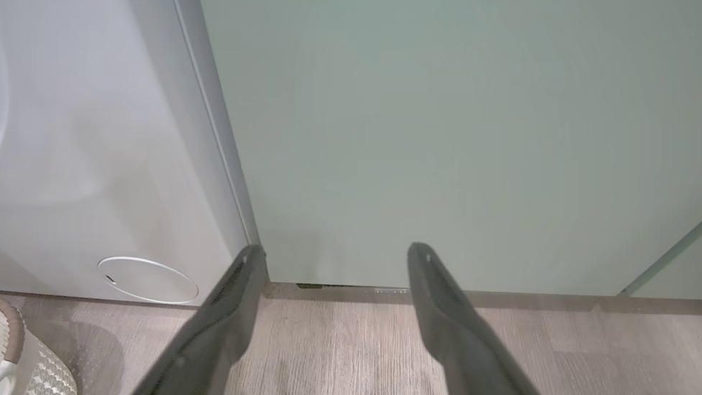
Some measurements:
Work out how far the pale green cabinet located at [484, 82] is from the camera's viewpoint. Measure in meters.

0.236 m.

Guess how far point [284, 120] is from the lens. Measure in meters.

0.257 m.

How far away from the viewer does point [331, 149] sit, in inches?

10.8 in.

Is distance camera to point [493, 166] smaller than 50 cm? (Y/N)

Y.

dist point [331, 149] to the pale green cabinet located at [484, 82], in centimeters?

11.4 cm.

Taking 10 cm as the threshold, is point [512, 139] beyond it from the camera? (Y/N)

Y.

